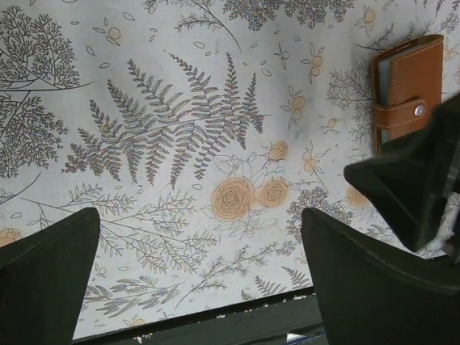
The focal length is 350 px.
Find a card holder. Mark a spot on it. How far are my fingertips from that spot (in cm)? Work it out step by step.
Where the fingertips would meet: pixel (201, 210), depth ≈ 14.9 cm
Card holder: pixel (408, 65), depth ≈ 28.4 cm
Forward = object depth − fingertip depth = 28.4 − 14.9 = 13.5 cm
Right of the fingertips ≈ 16.8 cm
Down from the fingertips ≈ -10.1 cm
Straight-line distance = √(forward² + right² + down²) = √(13.5² + 16.8² + (-10.1)²) = 23.8 cm
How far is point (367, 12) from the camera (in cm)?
28.8
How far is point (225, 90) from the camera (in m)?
0.265
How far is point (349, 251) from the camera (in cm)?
10.0
